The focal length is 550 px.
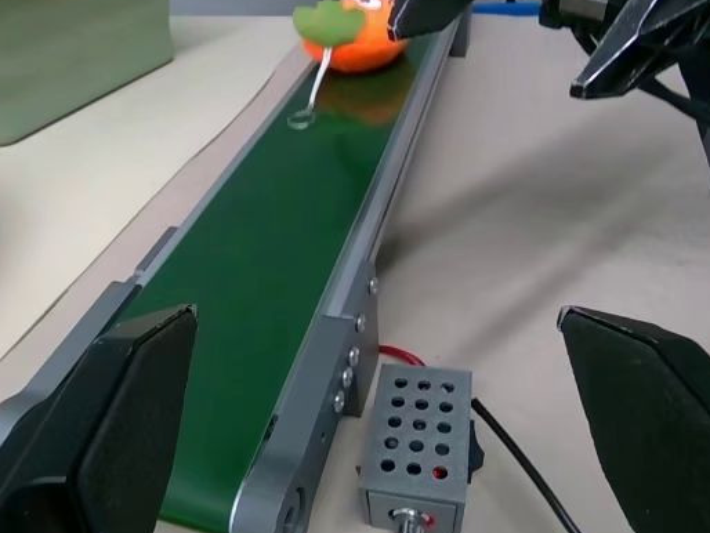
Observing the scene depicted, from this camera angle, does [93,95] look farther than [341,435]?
Yes

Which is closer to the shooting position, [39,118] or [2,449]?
[2,449]

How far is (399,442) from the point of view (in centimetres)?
19.8

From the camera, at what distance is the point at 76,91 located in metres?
0.511

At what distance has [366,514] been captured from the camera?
19.4cm

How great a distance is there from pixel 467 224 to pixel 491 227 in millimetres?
14

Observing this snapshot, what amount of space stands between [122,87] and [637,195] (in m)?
0.489

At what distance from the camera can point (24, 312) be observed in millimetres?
302

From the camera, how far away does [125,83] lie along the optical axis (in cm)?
56.0

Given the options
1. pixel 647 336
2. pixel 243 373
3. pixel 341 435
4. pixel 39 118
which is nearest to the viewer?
pixel 647 336

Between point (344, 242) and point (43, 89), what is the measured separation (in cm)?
39.4

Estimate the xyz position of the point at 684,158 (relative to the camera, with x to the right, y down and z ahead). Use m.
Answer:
(0.223, -0.074, 0.380)

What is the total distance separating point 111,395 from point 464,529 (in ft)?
0.551

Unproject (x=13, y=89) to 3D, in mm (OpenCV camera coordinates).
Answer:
(-291, -152, 454)

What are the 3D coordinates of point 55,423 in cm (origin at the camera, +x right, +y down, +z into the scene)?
(-3.5, 1.8, 6.1)

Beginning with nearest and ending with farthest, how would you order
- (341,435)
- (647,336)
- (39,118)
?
(647,336)
(341,435)
(39,118)

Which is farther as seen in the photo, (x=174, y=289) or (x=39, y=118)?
(x=39, y=118)

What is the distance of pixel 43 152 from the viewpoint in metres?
0.454

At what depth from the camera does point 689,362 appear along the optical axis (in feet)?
0.241

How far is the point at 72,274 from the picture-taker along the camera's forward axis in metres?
0.324

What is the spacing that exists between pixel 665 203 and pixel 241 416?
29.7 centimetres

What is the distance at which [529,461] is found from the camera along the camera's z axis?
0.195 meters
